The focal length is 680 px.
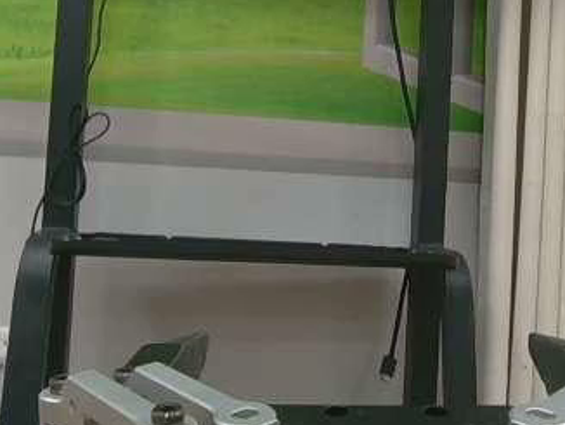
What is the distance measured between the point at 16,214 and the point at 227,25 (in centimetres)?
43.0

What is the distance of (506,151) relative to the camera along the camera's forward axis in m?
0.980

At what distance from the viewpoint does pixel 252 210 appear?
107.7 cm

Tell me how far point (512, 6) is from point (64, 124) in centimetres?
66.1

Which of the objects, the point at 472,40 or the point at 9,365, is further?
the point at 472,40

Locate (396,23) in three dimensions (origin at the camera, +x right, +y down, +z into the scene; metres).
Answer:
(0.186, -0.309, 1.089)

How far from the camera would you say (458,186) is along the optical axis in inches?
43.49

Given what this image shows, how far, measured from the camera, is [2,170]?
1.044 metres

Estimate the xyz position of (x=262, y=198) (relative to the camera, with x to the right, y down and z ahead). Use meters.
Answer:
(-0.029, -0.022, 1.079)

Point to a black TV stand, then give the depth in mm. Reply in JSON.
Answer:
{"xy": [241, 255], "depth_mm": 786}

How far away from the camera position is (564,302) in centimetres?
96.7

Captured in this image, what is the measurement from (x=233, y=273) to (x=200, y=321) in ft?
0.293

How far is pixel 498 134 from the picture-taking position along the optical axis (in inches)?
38.82

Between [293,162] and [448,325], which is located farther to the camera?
[293,162]

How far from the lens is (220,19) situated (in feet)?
3.504

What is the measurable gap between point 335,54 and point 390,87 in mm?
105

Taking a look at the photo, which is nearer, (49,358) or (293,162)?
(49,358)

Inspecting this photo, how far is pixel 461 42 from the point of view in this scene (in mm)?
1102
